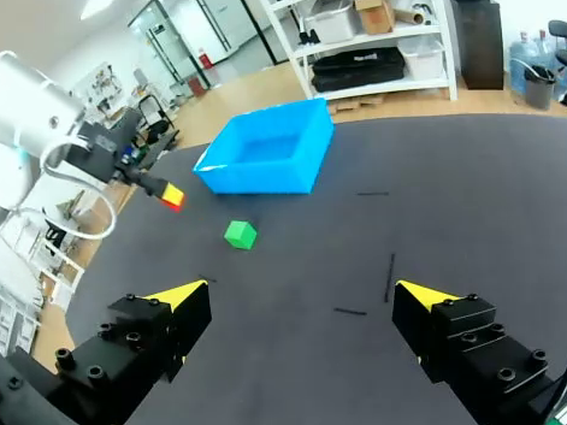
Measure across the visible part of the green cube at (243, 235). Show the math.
Physical span ≈ 4.5 cm
Endpoints: (227, 227), (254, 241)
Span in pixels = √((254 - 227)² + (241 - 227)²) = 30 px
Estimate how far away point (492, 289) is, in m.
0.200
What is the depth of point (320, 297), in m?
0.275
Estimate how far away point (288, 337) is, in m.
0.255
